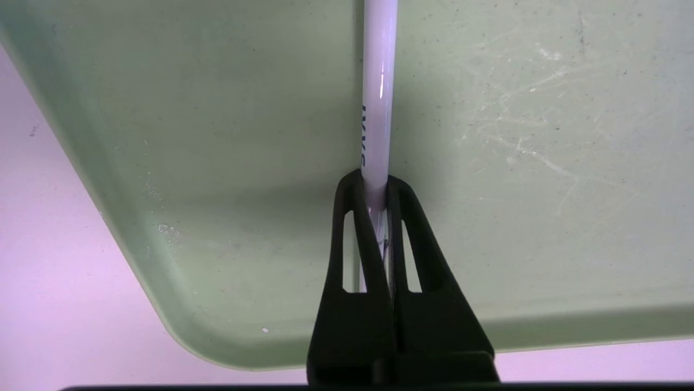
[request] The spot at pixel <551, 155>: more than 180 millimeters from the lens or not? Reply YES or NO.
[reply] NO
[request] Looking at this photo, would you say the spot at pixel <499, 115> is nearer to the camera than the spot at pixel <33, 212>? Reply YES or NO.
[reply] YES
[request] I'd like to know how much farther the spot at pixel <26, 340> is than the spot at pixel <644, 121> from where the camera is. [millimeters] Number only.
[reply] 56
[request] depth from camera for the spot at pixel <592, 136>
[millimeters] Number only.
[reply] 117
[request] Depth of the spot at pixel <496, 30> from the viewer? [millimeters] Number only.
[reply] 101
